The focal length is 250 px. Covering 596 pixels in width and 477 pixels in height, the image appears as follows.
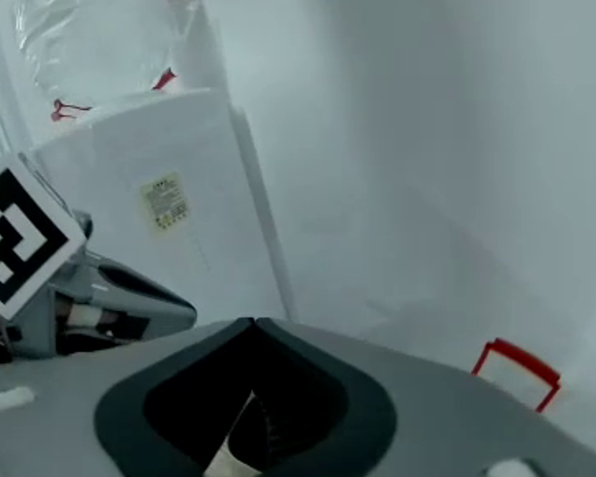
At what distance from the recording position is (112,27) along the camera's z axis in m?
0.190

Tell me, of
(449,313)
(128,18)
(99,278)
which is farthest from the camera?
(449,313)

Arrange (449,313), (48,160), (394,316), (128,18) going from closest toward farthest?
(48,160)
(128,18)
(449,313)
(394,316)

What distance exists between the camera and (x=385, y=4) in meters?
0.192

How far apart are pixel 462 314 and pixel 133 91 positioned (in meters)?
0.621

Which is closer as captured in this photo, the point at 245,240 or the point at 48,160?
the point at 48,160

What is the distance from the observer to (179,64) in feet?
1.007

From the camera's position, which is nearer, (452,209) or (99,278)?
(99,278)

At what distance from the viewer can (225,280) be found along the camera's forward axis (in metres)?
0.412

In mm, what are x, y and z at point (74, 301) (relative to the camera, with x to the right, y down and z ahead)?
(-126, 42, 110)

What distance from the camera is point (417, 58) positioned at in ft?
0.710

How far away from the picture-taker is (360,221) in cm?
38.1

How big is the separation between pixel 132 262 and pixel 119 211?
68 mm

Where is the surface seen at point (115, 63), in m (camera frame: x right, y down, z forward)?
(-0.237, -0.226, 0.222)

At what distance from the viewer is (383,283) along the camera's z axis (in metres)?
0.433

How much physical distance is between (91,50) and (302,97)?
0.964 feet

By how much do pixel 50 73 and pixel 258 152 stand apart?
338mm

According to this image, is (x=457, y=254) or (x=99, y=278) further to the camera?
(x=457, y=254)

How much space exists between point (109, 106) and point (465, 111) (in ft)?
1.443

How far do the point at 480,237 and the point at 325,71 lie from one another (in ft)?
0.967

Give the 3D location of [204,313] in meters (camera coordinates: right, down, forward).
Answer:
(-0.154, 0.129, 0.396)

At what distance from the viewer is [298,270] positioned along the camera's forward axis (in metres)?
0.528

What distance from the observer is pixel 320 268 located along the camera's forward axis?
49.0cm
